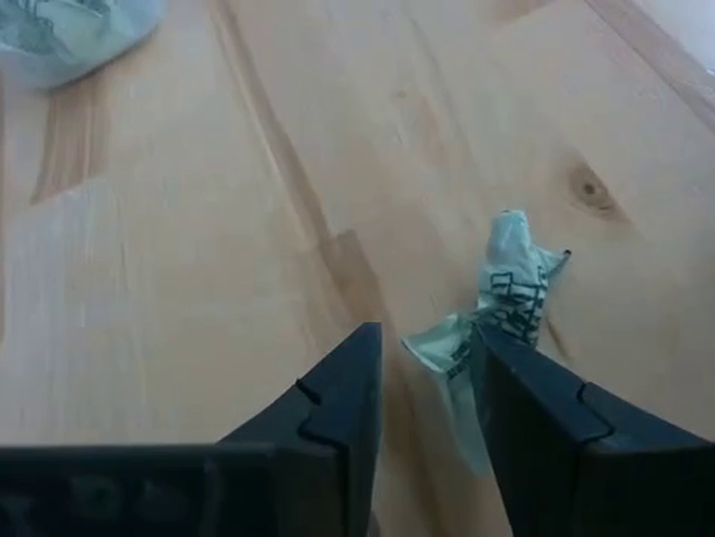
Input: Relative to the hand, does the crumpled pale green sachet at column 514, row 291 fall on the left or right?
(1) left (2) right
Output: 2
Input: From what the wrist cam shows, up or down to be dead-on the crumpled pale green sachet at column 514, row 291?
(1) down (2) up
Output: 2
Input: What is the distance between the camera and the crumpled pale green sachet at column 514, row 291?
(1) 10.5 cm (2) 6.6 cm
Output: 1
